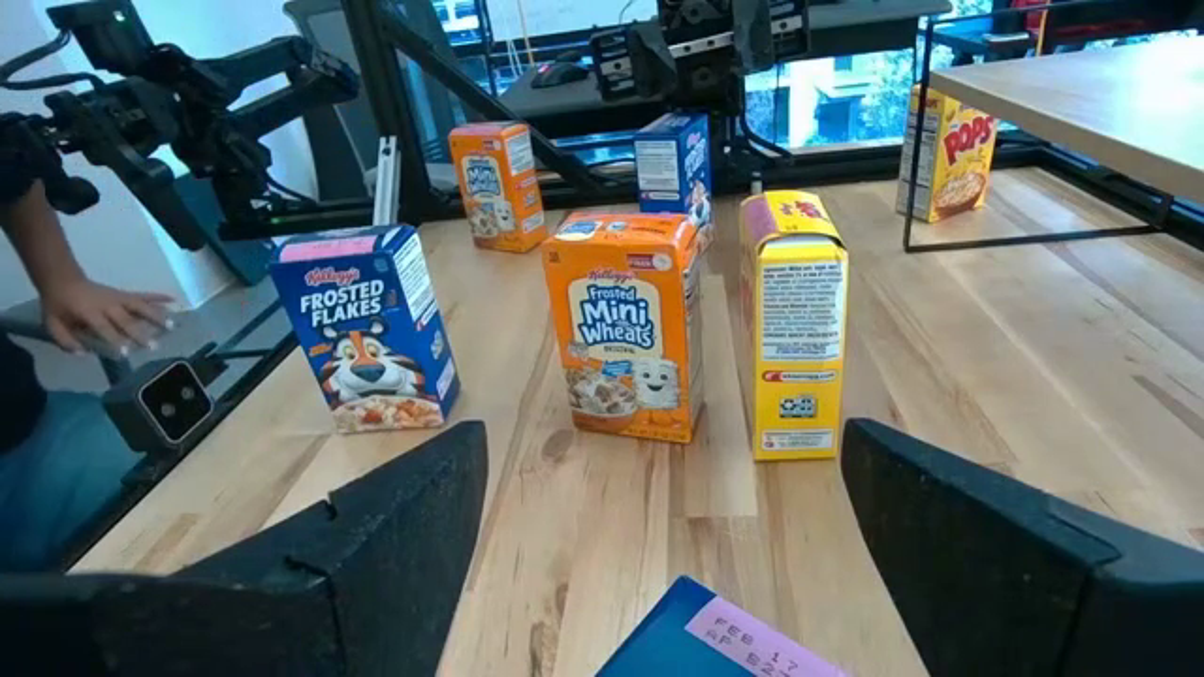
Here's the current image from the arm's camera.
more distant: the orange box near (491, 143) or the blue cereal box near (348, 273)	orange box
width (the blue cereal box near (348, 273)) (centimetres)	8
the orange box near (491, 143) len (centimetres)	13
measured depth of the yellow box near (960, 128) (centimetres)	53
